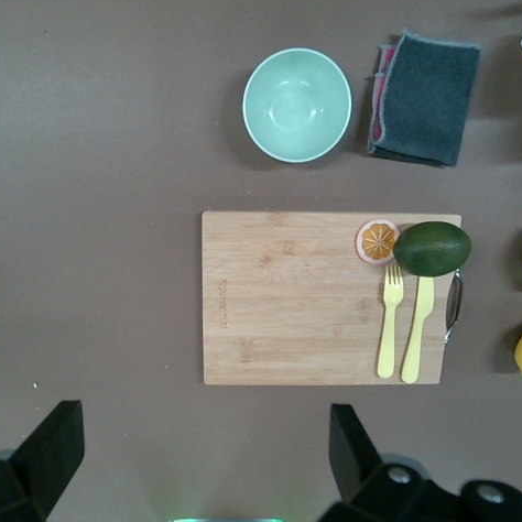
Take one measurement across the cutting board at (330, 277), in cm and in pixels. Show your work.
Physical size ≈ 23.7 cm
Edge pixels: (330, 213), (330, 384)
Apparent size = 384 - 213 = 171 px
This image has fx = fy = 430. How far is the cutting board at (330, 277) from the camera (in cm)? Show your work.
Depth = focal length × physical size / apparent size = 430 × 23.7 / 171 = 59.6 cm
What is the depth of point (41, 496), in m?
0.118
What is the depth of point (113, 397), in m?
0.604
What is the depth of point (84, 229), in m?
0.549
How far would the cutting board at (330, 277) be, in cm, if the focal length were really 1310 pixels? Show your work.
Depth = focal length × physical size / apparent size = 1310 × 23.7 / 171 = 181.6 cm
